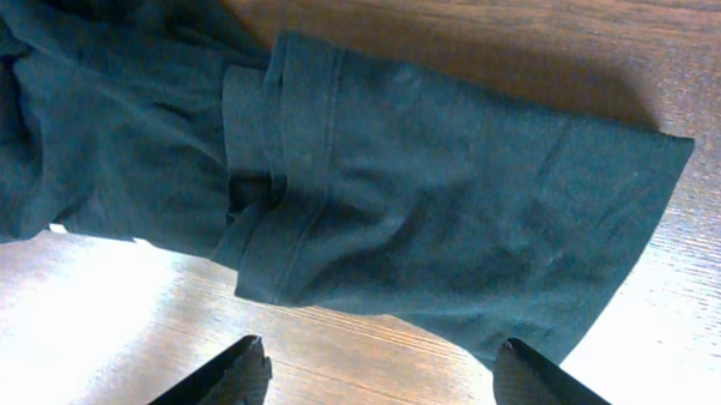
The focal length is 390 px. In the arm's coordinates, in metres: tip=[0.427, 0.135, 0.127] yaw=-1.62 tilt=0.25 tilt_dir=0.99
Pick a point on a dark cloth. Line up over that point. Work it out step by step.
Dark cloth: at (432, 203)
Going straight down, the gripper lands at: (428, 221)
Error right in the image ~ 0.003 m
Error up in the image ~ 0.010 m
Image right, in the arm's axes = (cos(yaw), sin(yaw)) = (cos(-1.62), sin(-1.62)) = (-0.049, -0.999)
Image up, in the arm's axes = (-sin(yaw), cos(yaw)) = (0.999, -0.049)
Move = error right * image right + error up * image up = 0.003 * (-0.049, -0.999) + 0.010 * (0.999, -0.049) = (0.010, -0.003) m
New position = tip + move = (0.427, 0.135) + (0.010, -0.003) = (0.437, 0.132) m
Distance to move = sqrt(0.010**2 + (-0.003)**2) = 0.010 m
Lined up before the move (within 0.02 m)? 0.010 < 0.02, so yes
